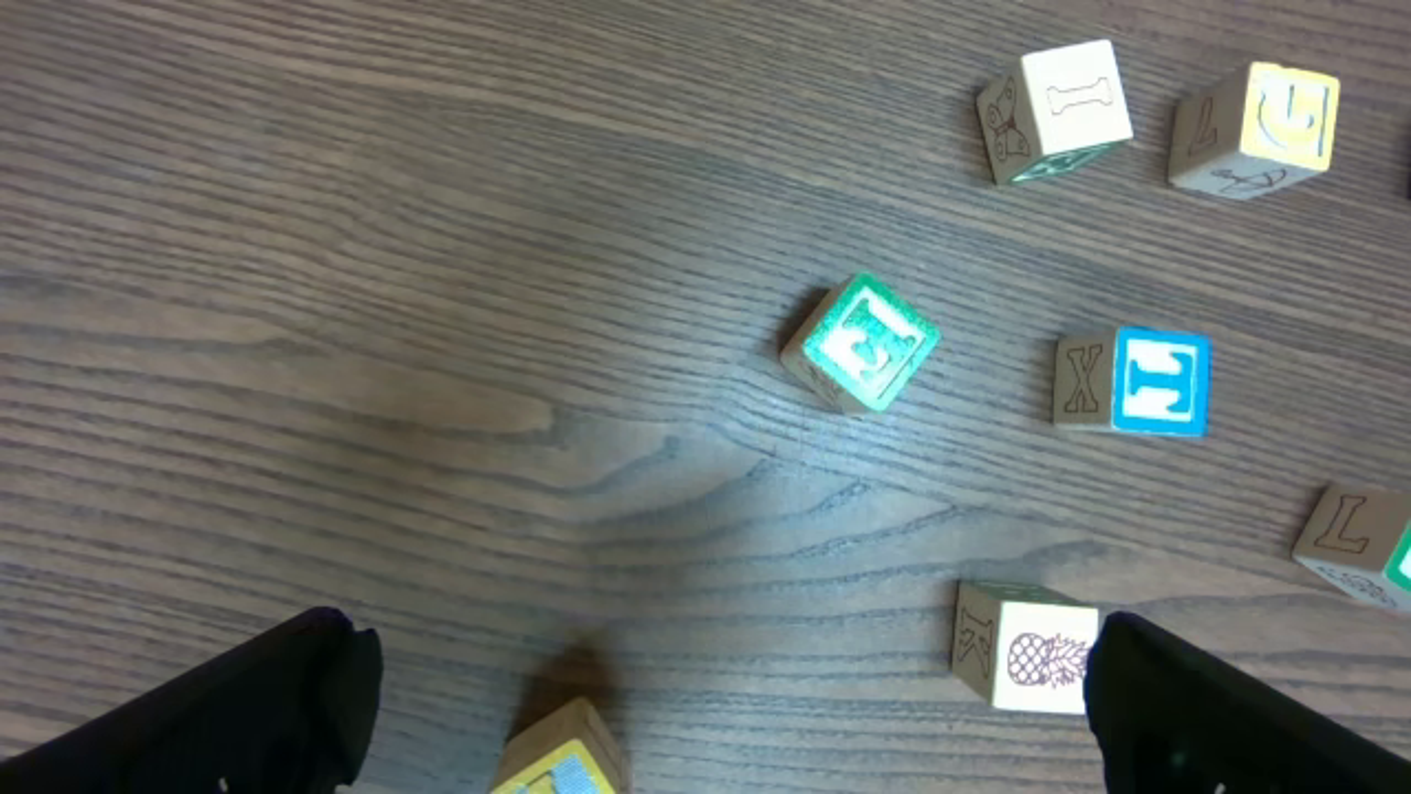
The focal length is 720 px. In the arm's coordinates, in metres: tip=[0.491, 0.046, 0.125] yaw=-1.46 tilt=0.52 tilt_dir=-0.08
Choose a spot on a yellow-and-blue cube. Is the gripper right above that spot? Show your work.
Yellow-and-blue cube: at (561, 757)
Where the gripper would land: (659, 530)
Offset right in the image: about -0.026 m
Offset up in the image: about -0.056 m
Image right, in the arm's axes = (cos(yaw), sin(yaw)) = (cos(-1.46), sin(-1.46)) = (0.111, -0.994)
Image up, in the arm's axes = (-sin(yaw), cos(yaw)) = (0.994, 0.111)
Move = offset right * image right + offset up * image up = -0.026 * (0.111, -0.994) + (-0.056) * (0.994, 0.111) = (-0.059, 0.020) m
New position = tip + move = (0.491, 0.046) + (-0.059, 0.020) = (0.432, 0.066) m
Length of the move = sqrt((-0.059)^2 + 0.020^2) = 0.062 m
Lined up (within 0.02 m)? 0.062 >= 0.02, so no
